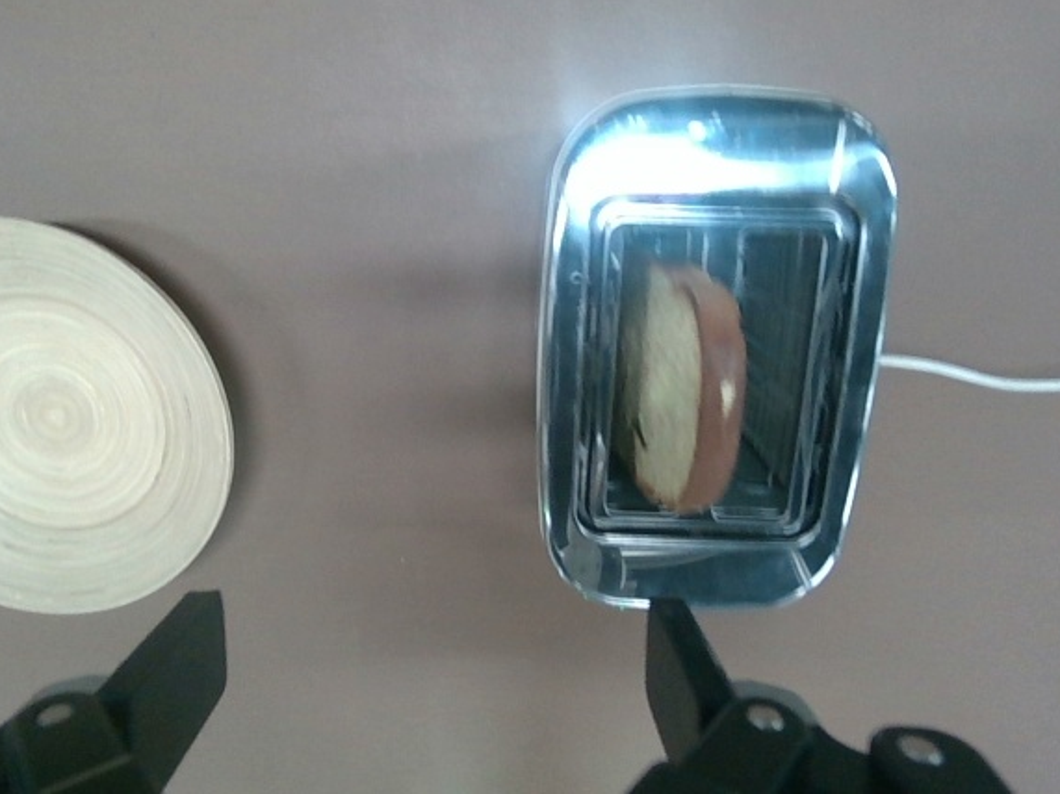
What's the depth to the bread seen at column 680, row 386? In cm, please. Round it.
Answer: Its depth is about 30 centimetres.
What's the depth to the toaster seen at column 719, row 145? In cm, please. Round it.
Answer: Its depth is about 31 centimetres.
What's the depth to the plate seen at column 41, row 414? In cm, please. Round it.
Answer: Its depth is about 55 centimetres.
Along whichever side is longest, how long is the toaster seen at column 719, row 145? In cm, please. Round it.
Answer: close to 25 centimetres
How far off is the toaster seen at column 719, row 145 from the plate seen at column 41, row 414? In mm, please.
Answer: That's roughly 522 millimetres.
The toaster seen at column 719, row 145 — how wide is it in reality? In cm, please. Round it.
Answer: Around 16 centimetres, I'd say.
